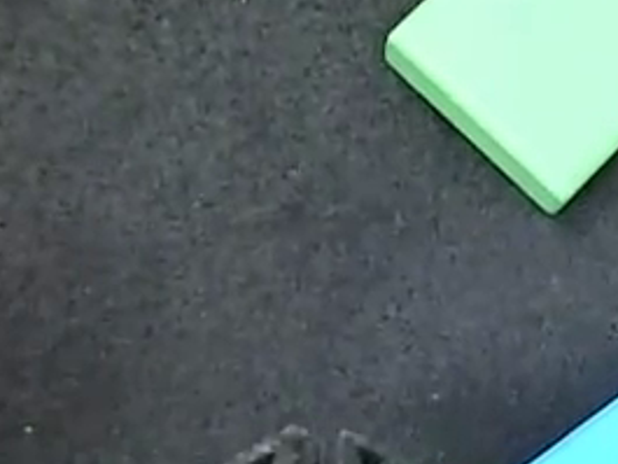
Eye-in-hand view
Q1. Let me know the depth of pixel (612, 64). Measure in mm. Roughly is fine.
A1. 157 mm

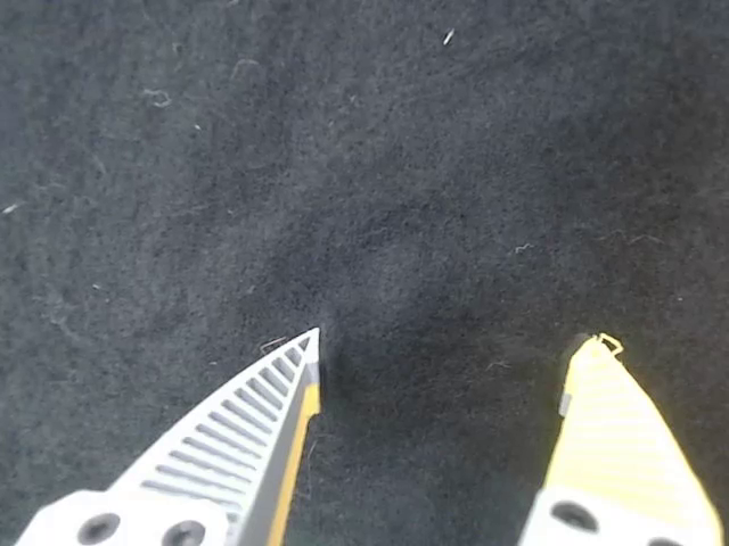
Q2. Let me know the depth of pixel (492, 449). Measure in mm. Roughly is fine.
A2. 134 mm

